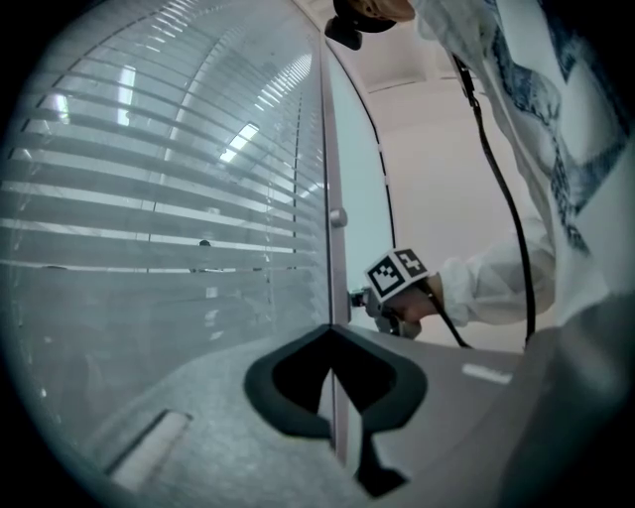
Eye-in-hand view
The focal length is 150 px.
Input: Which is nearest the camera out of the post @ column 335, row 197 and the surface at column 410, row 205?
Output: Going with the post @ column 335, row 197.
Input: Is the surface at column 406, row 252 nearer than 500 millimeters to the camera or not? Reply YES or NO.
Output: YES.
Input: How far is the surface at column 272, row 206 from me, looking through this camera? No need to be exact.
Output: Looks like 14 centimeters.
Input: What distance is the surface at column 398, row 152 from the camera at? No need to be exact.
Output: I'd estimate 97 centimeters.
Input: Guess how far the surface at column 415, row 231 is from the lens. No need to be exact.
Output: Roughly 94 centimeters from the viewpoint.
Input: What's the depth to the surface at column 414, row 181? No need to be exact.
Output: It's 94 centimeters away.
